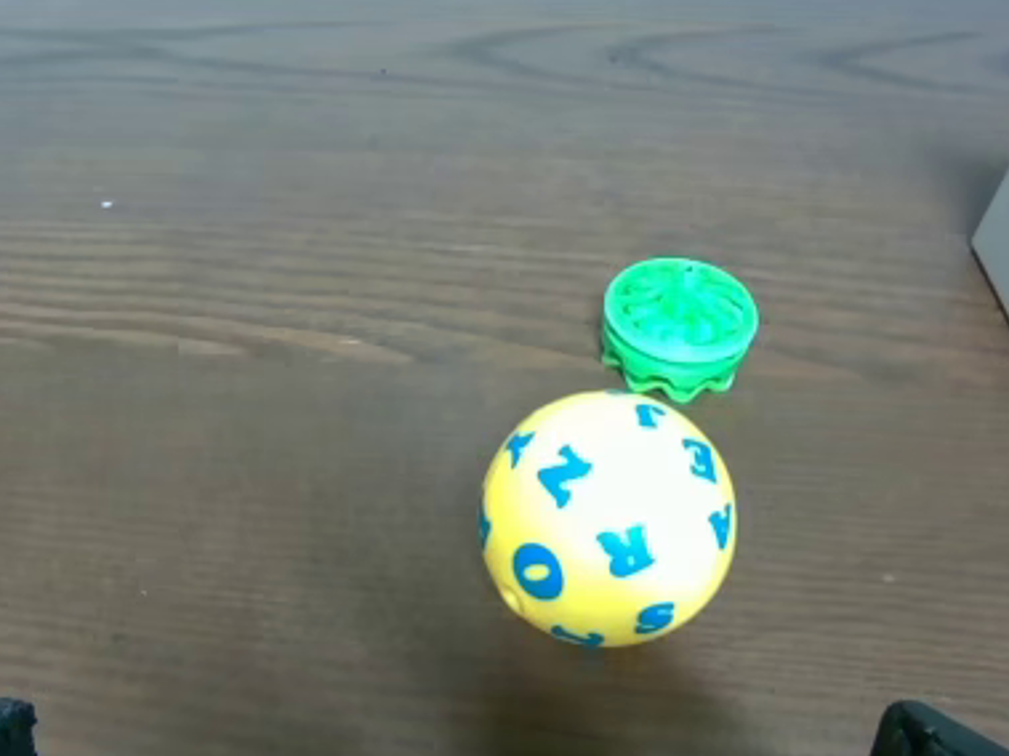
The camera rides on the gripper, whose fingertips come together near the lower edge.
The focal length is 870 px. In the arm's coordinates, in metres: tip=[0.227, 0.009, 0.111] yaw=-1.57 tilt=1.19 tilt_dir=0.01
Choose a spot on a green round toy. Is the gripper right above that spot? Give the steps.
Green round toy: at (677, 326)
Where the gripper would land: below the picture
Error right in the picture ≈ 0.079 m
Error up in the picture ≈ 0.186 m
Picture right, in the arm's axes = (cos(yaw), sin(yaw)) = (cos(-1.57), sin(-1.57)) = (0.001, -1.000)
Picture up, in the arm's axes = (-sin(yaw), cos(yaw)) = (1.000, 0.001)
Move = error right * picture right + error up * picture up = 0.079 * (0.001, -1.000) + 0.186 * (1.000, 0.001) = (0.186, -0.079) m
Target = tip + move = (0.227, 0.009) + (0.186, -0.079) = (0.413, -0.070) m
Length of the move = sqrt(0.186^2 + (-0.079)^2) = 0.202 m
Lined up (within 0.02 m)? 0.202 >= 0.02, so no
